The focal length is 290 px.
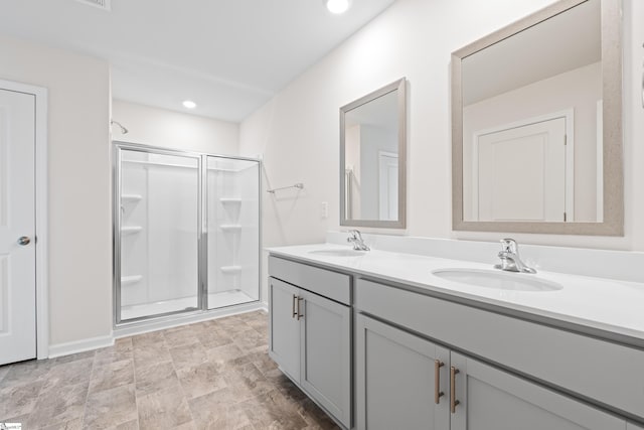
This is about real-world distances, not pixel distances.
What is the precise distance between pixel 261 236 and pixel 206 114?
178 cm

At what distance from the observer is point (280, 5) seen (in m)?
1.82

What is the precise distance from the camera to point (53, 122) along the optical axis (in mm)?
2232

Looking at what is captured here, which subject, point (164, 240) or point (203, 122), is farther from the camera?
point (203, 122)

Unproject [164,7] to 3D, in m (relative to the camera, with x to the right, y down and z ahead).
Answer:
(-0.99, -1.31, 1.83)

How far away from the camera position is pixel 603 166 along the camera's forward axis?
104cm

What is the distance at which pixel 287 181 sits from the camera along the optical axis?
9.60 ft

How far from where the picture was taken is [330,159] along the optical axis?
7.66ft

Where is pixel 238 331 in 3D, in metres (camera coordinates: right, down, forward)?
(-0.77, 1.08, 2.68)

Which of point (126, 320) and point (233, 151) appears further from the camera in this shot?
point (233, 151)

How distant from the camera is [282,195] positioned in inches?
119

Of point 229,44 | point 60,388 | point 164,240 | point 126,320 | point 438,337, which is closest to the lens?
point 438,337

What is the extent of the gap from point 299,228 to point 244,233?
3.61 feet

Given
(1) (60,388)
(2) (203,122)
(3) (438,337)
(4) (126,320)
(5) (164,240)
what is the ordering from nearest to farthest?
(3) (438,337) < (1) (60,388) < (4) (126,320) < (5) (164,240) < (2) (203,122)

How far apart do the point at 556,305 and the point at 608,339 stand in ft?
0.35

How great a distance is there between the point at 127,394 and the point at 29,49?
255cm

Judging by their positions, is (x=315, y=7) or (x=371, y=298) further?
(x=315, y=7)

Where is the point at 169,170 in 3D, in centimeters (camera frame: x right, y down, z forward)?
(-169, -49, 321)

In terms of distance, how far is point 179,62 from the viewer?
2486 mm

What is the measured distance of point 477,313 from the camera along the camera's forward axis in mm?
845

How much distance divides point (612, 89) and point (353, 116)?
1.36 metres

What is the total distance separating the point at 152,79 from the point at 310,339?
9.09 feet

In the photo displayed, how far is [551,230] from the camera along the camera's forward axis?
3.79ft
